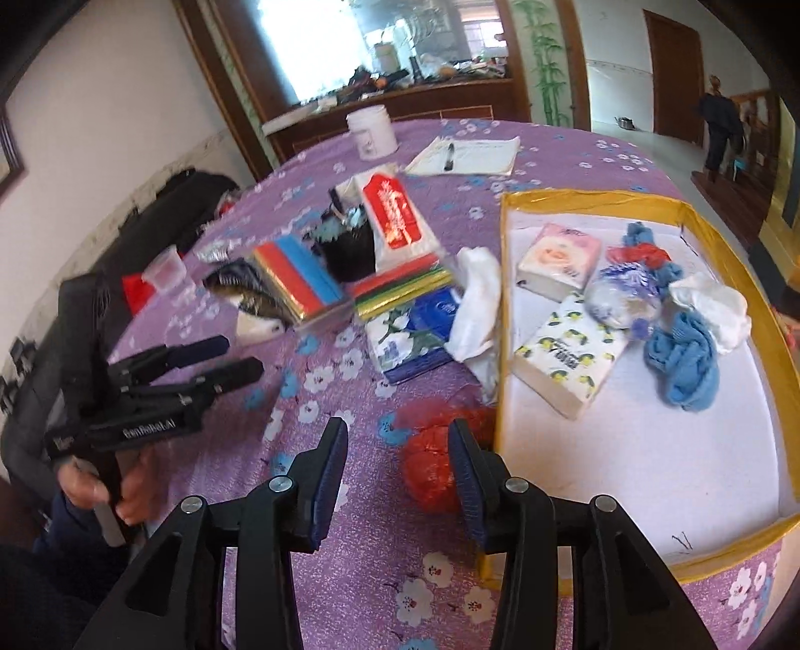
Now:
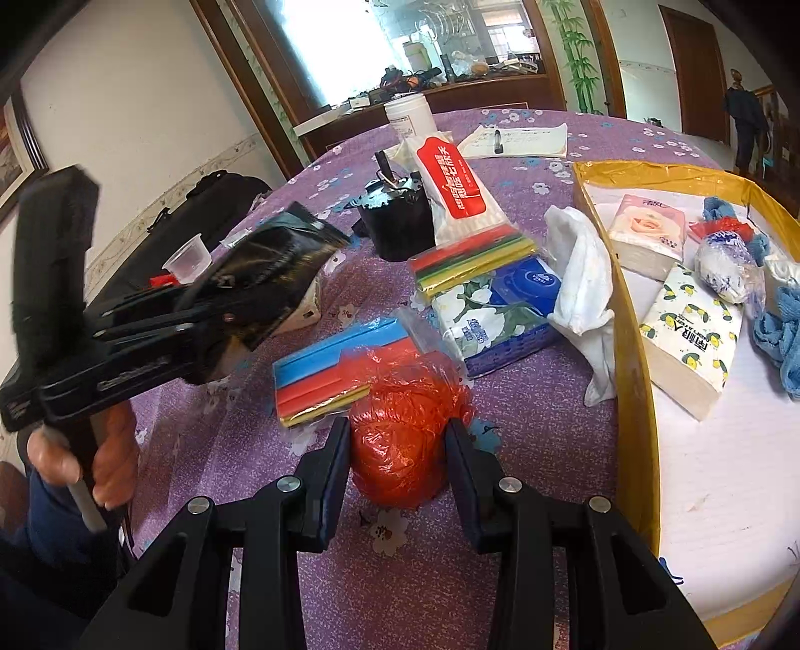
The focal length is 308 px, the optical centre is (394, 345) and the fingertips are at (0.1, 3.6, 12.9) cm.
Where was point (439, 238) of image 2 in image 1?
[378, 265]
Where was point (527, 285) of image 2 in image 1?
[436, 314]
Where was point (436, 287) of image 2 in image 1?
[369, 313]
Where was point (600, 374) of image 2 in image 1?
[486, 385]
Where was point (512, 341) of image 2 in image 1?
[419, 359]
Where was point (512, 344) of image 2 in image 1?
[419, 361]
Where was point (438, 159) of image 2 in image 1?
[381, 195]
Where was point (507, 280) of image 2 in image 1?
[421, 310]
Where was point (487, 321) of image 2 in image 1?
[402, 343]
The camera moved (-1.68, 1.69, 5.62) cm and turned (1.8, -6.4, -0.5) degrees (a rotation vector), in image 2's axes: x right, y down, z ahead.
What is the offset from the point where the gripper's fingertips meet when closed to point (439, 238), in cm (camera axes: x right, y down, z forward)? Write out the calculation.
In image 1: (378, 265)
Lens distortion: too large to triangulate
Depth by eye ≈ 22.3 cm
Right of the camera ≈ 3.4 cm
Down from the camera ≈ -8.1 cm
Offset = (right, down, depth) - fingertips = (3.4, -8.1, 22.3) - (0.1, 3.6, 12.9) = (3.3, -11.7, 9.4) cm
Would closing now pinch that exact spot? no
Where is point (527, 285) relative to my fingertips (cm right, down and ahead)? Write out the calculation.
In image 1: (436, 314)
Lens distortion: too large to triangulate
Depth by eye ≈ 14.9 cm
Right of the camera ≈ 7.0 cm
Down from the camera ≈ -3.1 cm
Offset = (right, down, depth) - fingertips = (7.0, -3.1, 14.9) - (0.1, 3.6, 12.9) = (6.9, -6.7, 2.0) cm
Would closing now pinch that exact spot? no
